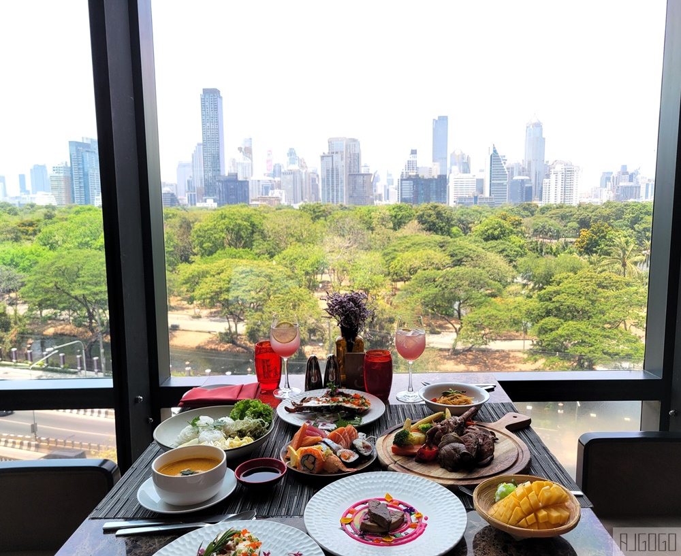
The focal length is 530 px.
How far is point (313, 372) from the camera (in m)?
1.708
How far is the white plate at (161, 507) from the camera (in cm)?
105.5
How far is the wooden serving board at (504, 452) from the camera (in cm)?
120.7
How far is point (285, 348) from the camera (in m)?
1.681
